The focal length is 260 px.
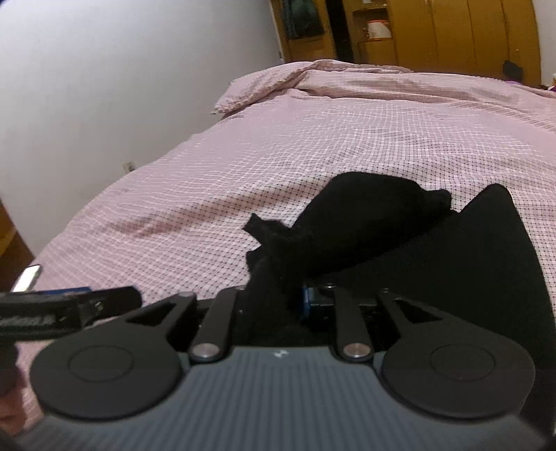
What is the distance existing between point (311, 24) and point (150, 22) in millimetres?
1704

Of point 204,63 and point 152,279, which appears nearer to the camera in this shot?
point 152,279

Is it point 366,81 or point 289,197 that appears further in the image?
point 366,81

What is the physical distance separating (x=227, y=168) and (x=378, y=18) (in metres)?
2.832

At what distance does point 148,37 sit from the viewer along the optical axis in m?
1.298

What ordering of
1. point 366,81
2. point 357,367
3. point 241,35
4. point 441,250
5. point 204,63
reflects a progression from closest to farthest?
point 357,367 < point 441,250 < point 366,81 < point 204,63 < point 241,35

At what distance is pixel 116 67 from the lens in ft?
3.819

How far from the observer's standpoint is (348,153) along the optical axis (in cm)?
38.3

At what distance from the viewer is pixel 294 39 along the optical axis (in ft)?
8.416

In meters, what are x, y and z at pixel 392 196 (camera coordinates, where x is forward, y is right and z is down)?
(0.214, 0.098, -0.018)

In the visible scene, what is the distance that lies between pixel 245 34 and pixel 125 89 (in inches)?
62.26

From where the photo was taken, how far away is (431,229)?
20.2cm

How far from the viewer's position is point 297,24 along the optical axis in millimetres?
2265

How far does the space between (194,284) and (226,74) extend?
237.6 cm

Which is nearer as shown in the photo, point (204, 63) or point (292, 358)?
point (292, 358)

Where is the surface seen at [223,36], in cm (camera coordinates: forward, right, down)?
(195.3, -55.0, -170.2)

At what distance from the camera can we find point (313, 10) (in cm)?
208.7

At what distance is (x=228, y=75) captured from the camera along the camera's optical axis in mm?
2139

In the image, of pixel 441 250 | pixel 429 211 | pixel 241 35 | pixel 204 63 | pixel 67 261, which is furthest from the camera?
pixel 241 35

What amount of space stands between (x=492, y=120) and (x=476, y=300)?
0.556 m

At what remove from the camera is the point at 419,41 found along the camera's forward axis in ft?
5.856

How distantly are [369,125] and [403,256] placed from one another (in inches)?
15.05

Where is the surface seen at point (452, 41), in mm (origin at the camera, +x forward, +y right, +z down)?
(1607, 1616, -1660)
